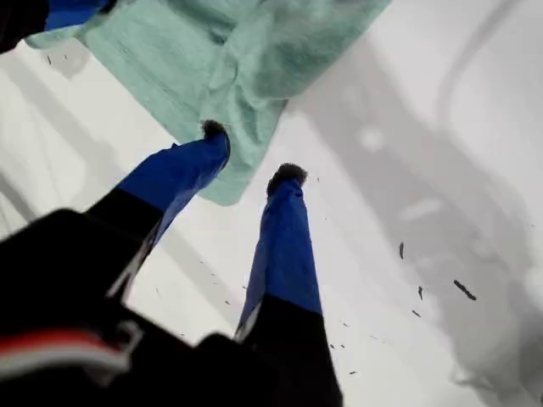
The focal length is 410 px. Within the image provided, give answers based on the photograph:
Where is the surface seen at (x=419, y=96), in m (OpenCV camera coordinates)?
(0.075, -0.053, 0.208)

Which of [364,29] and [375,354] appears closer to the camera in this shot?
[364,29]

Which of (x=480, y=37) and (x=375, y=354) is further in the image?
(x=375, y=354)

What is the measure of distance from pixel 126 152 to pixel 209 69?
12.1 centimetres

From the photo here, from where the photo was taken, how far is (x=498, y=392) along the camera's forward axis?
26.7 centimetres

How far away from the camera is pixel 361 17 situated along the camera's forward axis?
0.201 m

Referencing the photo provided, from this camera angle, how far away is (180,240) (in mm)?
352

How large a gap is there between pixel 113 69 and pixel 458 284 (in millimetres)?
269

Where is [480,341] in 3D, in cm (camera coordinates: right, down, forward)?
(12.9, 8.4, 25.6)

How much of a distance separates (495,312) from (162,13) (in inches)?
10.29

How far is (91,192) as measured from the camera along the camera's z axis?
38.5 cm

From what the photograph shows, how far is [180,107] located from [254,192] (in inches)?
3.03

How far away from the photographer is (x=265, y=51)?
22.5 centimetres

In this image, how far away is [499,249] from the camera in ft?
0.734

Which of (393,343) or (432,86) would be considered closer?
(432,86)

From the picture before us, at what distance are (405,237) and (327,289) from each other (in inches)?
2.91

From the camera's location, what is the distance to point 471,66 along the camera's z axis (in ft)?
0.626

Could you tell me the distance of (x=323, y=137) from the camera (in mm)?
244

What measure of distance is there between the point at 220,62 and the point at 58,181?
0.790ft

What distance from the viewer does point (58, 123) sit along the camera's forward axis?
0.361 m

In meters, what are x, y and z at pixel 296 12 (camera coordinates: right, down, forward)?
(0.014, -0.095, 0.208)
